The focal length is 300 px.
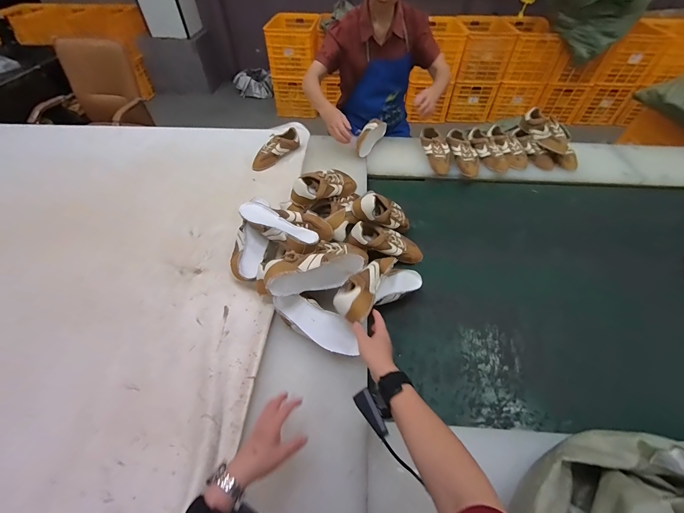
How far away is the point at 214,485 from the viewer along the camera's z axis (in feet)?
1.273

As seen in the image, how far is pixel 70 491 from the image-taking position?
0.515m

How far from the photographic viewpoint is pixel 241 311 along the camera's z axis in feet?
2.373

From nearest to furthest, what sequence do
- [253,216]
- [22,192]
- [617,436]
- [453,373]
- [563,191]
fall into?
[617,436] < [453,373] < [253,216] < [563,191] < [22,192]

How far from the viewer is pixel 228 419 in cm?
57.2

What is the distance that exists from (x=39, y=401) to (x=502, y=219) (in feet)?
7.609

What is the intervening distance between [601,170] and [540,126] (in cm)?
29.3

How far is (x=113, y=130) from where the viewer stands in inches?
50.98

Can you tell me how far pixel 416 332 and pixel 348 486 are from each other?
0.355 m

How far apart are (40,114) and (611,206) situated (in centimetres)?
285.4

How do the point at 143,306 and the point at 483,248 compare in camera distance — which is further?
the point at 483,248

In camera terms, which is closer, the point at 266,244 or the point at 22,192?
the point at 266,244

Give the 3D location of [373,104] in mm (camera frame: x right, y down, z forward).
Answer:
(150, -729, 1422)

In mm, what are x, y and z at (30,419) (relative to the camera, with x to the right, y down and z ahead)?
(-1564, 819, 1488)

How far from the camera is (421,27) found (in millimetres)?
1234

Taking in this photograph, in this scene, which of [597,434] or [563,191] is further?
[563,191]

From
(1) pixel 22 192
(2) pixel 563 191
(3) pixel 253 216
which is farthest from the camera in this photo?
(1) pixel 22 192

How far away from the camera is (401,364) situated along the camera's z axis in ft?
2.259

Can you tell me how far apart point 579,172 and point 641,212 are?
0.793ft

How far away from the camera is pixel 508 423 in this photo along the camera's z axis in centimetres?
60.8

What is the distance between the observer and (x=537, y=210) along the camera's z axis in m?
1.048

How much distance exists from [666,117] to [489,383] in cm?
194.4

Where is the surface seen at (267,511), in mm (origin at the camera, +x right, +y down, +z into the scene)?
(-122, 417, 484)
